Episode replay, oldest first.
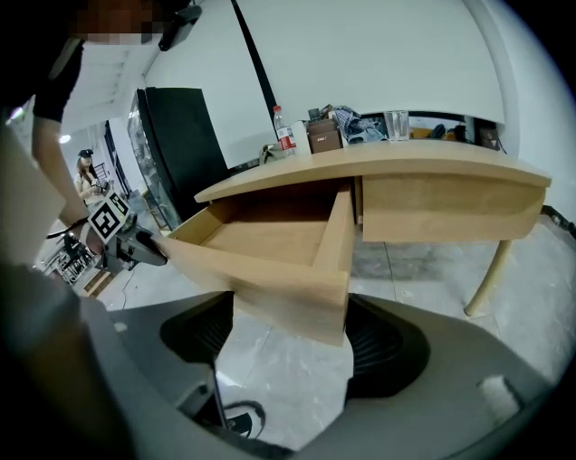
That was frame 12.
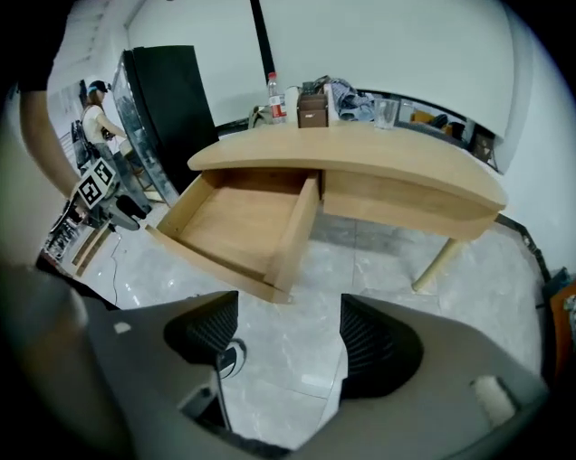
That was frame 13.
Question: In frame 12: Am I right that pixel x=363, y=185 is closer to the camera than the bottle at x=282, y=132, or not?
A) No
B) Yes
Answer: B

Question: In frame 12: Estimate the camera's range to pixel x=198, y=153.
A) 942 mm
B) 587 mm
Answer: B

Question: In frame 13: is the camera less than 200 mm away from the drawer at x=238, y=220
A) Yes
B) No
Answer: B

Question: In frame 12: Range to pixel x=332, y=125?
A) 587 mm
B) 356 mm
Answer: B

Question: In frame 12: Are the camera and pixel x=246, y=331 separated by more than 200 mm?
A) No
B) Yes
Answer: B

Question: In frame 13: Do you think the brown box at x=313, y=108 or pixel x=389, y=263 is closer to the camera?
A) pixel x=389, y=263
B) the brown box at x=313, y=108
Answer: B

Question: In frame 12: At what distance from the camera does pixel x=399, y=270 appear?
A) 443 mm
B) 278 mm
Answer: A

